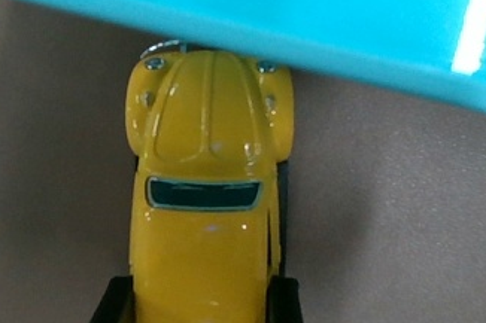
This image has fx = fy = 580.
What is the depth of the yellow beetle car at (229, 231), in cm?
15.3
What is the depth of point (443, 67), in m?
0.167
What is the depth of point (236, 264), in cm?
14.4
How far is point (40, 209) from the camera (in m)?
0.183
